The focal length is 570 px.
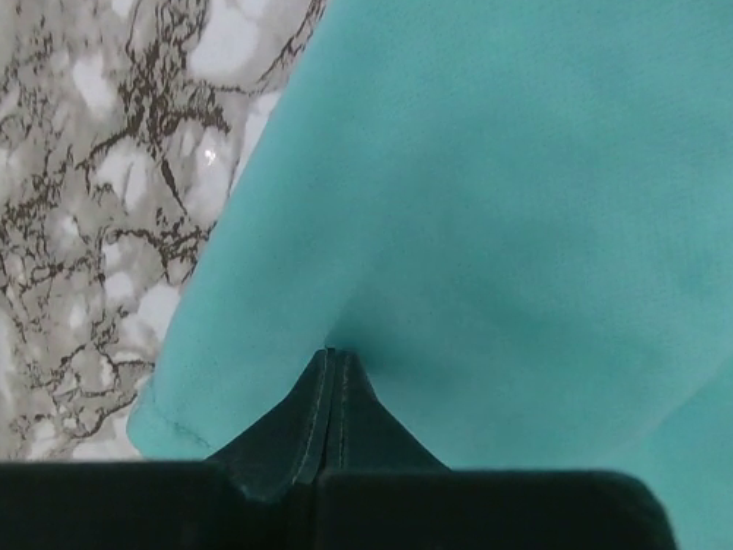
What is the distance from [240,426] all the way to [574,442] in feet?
0.306

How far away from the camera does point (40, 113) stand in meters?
0.158

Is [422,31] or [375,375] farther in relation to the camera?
[375,375]

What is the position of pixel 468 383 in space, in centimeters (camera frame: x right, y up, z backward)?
(2.7, -2.9, -15.2)

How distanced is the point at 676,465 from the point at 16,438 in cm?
22.3

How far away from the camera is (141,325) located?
178 mm

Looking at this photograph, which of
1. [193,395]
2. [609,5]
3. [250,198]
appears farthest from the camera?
[193,395]

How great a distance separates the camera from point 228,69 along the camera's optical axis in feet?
0.466

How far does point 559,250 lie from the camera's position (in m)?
0.135

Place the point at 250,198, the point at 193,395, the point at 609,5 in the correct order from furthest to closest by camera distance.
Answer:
the point at 193,395 → the point at 250,198 → the point at 609,5

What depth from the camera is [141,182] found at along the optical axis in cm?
15.9

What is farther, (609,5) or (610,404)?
(610,404)

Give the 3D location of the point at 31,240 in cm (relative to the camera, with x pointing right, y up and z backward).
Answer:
(-10.3, 1.1, -17.5)

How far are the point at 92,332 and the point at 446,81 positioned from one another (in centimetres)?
13.5

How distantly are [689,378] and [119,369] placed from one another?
16.8 centimetres

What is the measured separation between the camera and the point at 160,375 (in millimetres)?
167

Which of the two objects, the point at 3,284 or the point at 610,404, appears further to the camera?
the point at 3,284

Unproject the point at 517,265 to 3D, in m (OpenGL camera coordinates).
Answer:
(0.036, 0.002, -0.139)

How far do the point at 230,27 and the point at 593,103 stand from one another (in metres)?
0.086

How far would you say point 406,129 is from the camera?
0.132m

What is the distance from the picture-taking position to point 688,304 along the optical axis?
0.434ft

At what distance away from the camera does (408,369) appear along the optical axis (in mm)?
153

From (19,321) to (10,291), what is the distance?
1.1cm
